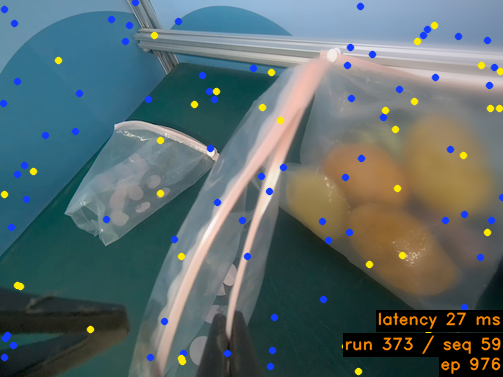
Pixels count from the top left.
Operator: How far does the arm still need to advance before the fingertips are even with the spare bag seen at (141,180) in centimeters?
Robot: 30.1
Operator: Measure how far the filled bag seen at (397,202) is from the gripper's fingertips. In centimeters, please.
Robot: 21.6
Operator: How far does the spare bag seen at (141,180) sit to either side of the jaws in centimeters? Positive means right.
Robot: -13.9
